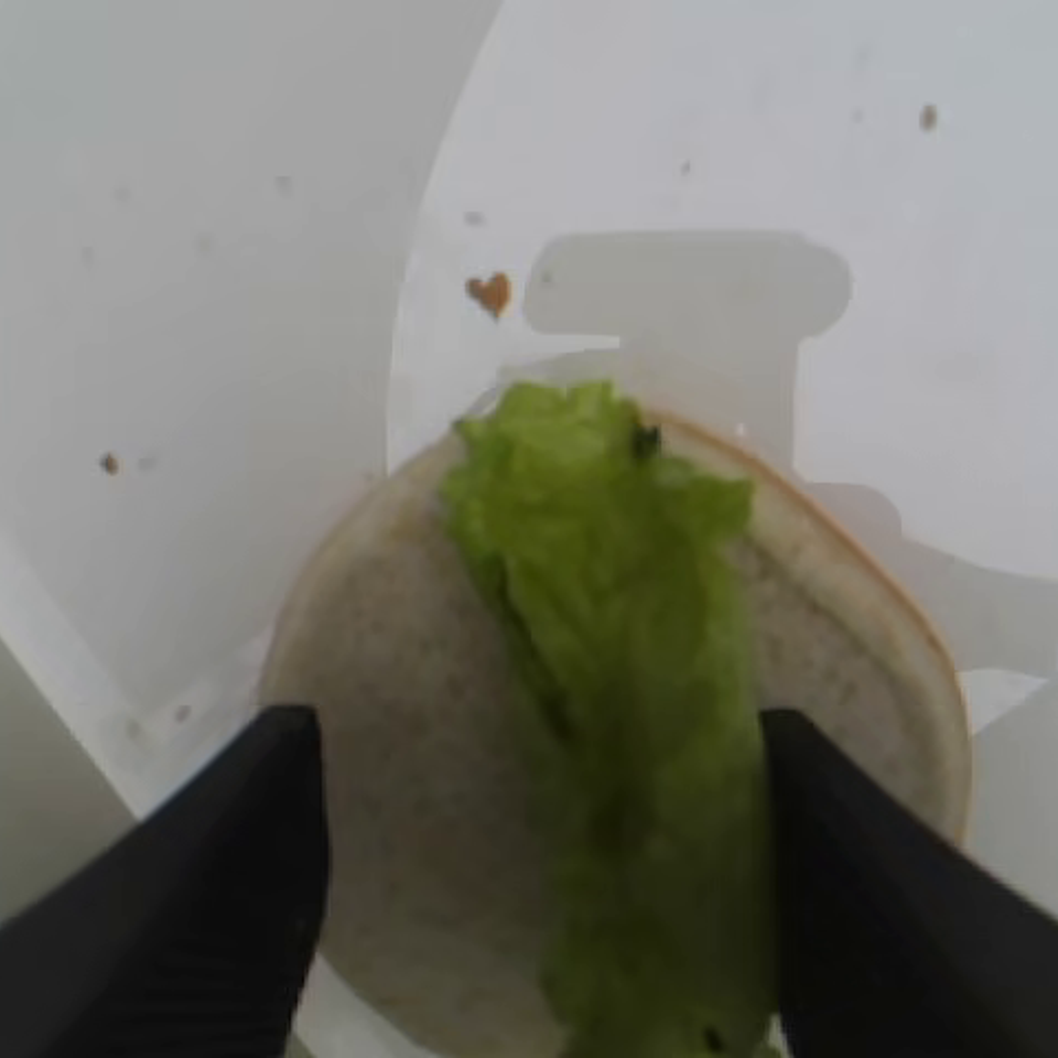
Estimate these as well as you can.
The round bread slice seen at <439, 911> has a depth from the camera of 14.1 cm.
